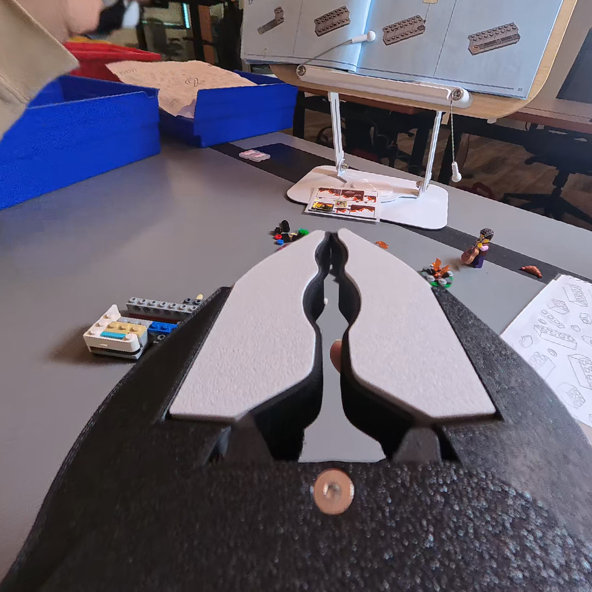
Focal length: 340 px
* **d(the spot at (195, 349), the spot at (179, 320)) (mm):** 206
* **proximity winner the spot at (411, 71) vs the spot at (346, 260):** spot at (346, 260)
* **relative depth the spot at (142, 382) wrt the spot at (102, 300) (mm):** -225
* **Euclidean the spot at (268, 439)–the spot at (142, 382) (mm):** 28
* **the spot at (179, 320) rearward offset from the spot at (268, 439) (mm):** 203
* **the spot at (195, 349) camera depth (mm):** 82
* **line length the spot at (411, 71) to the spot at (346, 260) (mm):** 343
